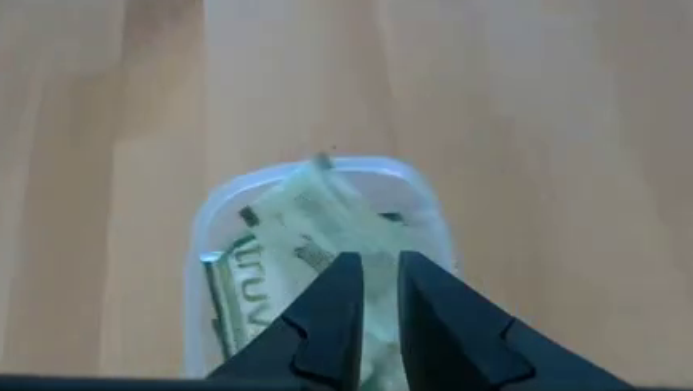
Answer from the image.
Estimate the distance from the camera to the surface at [572, 294].
20.2 centimetres
The surface at [640, 151] or the surface at [16, 20], which one's closer?
the surface at [640, 151]
Quick one: depth of the surface at [468, 164]?
22.7 centimetres
what depth is the surface at [71, 181] at
24.6 centimetres
